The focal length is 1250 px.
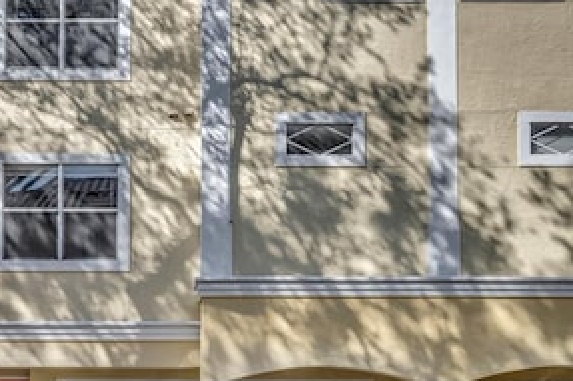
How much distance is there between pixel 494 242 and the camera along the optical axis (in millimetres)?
17294

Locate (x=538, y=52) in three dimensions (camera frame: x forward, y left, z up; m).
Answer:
(17.67, -3.48, 1.91)

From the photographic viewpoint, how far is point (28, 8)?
18372mm

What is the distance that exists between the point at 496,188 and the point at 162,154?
187 inches

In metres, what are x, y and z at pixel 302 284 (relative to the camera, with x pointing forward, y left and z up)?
(16.94, -0.21, -1.27)

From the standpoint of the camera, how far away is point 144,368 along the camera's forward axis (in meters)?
18.0

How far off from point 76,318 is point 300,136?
412 centimetres

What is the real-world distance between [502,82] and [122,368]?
6720 millimetres

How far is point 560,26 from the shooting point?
17.7 metres

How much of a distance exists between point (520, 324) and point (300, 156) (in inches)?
147

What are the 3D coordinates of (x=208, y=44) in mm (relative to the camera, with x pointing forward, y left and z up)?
(17438, 1086, 2028)

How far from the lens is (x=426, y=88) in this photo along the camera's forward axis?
1752 cm

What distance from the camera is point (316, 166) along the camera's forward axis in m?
17.4

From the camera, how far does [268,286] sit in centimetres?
1691

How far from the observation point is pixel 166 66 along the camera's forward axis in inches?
719

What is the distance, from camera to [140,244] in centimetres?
1798

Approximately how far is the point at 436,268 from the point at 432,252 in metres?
0.22

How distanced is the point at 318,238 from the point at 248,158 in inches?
57.5
